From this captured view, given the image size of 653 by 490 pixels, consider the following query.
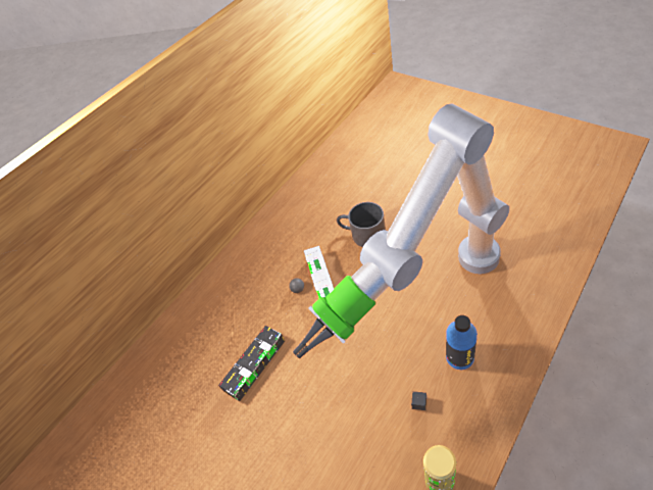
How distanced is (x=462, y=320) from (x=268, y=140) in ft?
2.32

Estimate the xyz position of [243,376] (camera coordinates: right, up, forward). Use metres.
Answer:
(-0.172, -0.274, 1.076)

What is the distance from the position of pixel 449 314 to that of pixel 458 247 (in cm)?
19.1

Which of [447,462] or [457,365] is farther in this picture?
[457,365]

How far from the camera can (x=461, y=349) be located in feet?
3.15

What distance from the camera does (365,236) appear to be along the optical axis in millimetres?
1234

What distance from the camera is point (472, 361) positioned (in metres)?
1.03

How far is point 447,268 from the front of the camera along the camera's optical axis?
1.19 m

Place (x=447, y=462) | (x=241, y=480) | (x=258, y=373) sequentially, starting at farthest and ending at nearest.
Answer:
(x=258, y=373)
(x=241, y=480)
(x=447, y=462)

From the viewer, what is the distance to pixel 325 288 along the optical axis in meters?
1.17

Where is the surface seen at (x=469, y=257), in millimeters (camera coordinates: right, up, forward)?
(334, -30, 1155)

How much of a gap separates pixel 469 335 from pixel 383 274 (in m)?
0.24

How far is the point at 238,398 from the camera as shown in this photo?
1071 millimetres

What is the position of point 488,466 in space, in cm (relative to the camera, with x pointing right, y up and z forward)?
(29.8, -40.6, 91.1)

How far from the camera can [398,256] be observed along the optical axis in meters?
0.83

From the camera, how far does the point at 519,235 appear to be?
1.21 m

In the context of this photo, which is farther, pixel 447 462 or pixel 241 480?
pixel 241 480

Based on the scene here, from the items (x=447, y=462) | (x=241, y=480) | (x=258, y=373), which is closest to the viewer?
(x=447, y=462)

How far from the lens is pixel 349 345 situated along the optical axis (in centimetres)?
111.4

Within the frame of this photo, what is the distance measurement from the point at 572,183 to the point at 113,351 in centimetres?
119.4

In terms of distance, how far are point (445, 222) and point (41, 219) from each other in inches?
34.35

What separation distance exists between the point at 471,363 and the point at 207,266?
698 millimetres
